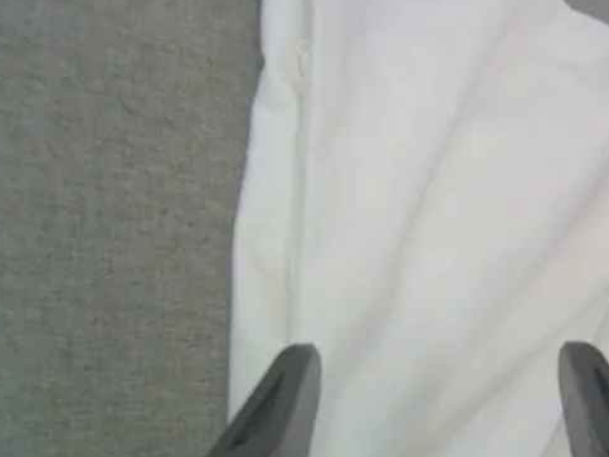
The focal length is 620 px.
1. If I'm looking through this camera, how far away is the spot at (x=50, y=15)?
155 millimeters
2. Let me know the depth of the spot at (x=193, y=372).
150 millimeters
3. What's the range from the camera to the spot at (x=215, y=161)?
164 millimeters
4. How far is the spot at (x=50, y=15) away from the spot at (x=120, y=385)?
82 millimeters
5. Could you check if the spot at (x=248, y=154) is closer to the camera than 200 millimeters? Reply YES or NO.
YES
6. distance camera the spot at (x=130, y=225)
151 millimeters
